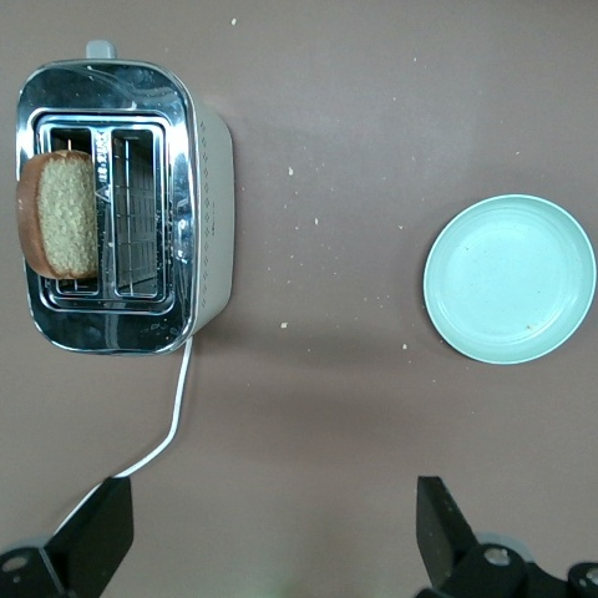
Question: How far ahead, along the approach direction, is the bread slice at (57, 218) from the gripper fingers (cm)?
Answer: About 22.7 centimetres

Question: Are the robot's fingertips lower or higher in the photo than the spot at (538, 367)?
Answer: Lower

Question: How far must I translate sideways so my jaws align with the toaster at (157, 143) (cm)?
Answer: 11.1 centimetres to the left

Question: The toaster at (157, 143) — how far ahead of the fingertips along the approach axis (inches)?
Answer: About 9.5 inches

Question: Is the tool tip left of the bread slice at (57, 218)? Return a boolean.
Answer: False

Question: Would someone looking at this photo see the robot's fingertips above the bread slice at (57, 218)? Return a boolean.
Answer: False

